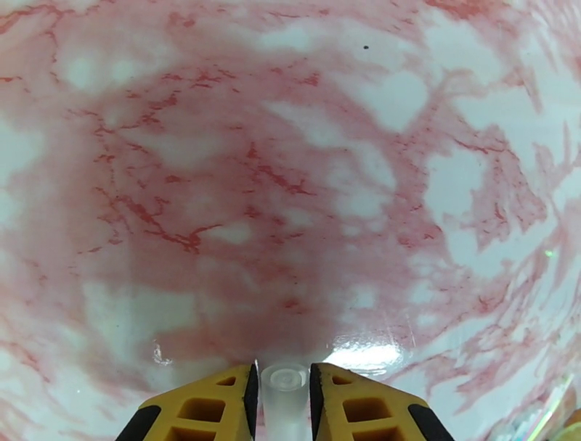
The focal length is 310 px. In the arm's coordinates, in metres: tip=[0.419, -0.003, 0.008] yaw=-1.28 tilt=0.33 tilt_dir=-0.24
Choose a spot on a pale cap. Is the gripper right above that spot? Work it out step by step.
Pale cap: at (283, 396)
Where the gripper would land: (291, 375)
Gap right in the image ≈ -0.002 m
Gap up in the image ≈ -0.010 m
Image right, in the arm's axes = (cos(yaw), sin(yaw)) = (cos(-1.28), sin(-1.28)) = (0.287, -0.958)
Image up, in the arm's axes = (-sin(yaw), cos(yaw)) = (0.958, 0.287)
Move = gap right × image right + gap up × image up = -0.002 × (0.287, -0.958) + (-0.010) × (0.958, 0.287) = (-0.010, -0.001) m
Goal = tip + move = (0.419, -0.003) + (-0.010, -0.001) = (0.409, -0.004) m
Distance to move = √((-0.010)² + (-0.001)²) = 0.010 m
Lined up (within 0.02 m)? 0.010 < 0.02, so yes
